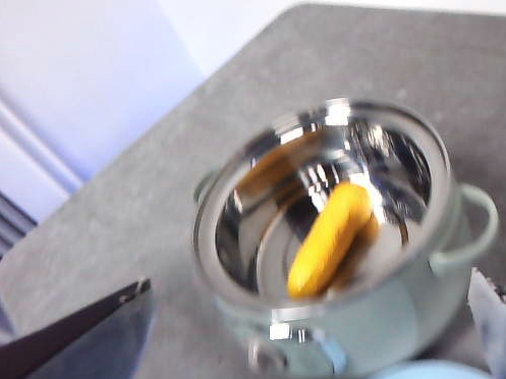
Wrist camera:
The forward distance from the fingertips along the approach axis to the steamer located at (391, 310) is 0.17 meters.
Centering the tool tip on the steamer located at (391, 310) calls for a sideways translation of 0.06 meters right.
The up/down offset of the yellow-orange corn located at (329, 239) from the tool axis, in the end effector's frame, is 0.12 meters down.
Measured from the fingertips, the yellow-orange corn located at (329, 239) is 0.30 meters away.
